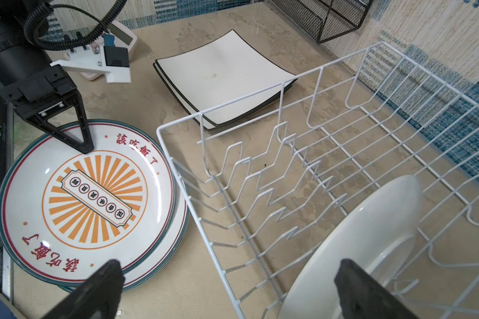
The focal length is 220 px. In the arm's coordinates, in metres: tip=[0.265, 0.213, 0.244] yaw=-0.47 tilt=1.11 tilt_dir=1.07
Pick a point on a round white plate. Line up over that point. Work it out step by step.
Round white plate: pixel (372, 238)
Where the gripper would land: (215, 309)
Error right in the picture ≈ 0.117 m
Error up in the picture ≈ 0.035 m
Picture right, in the arm's axes = (cos(yaw), sin(yaw)) = (cos(-0.47), sin(-0.47)) = (0.892, -0.453)
Picture up, in the arm's axes = (-sin(yaw), cos(yaw)) = (0.453, 0.892)
Move = error right · picture right + error up · picture up = 0.117 · (0.892, -0.453) + 0.035 · (0.453, 0.892) = (0.120, -0.022) m
Target = tip + move = (0.265, 0.213) + (0.120, -0.022) = (0.385, 0.191) m
Length of the move = √(0.120² + (-0.022)²) = 0.122 m
Lined up already (within 0.02 m)? 0.122 ≥ 0.02, so no
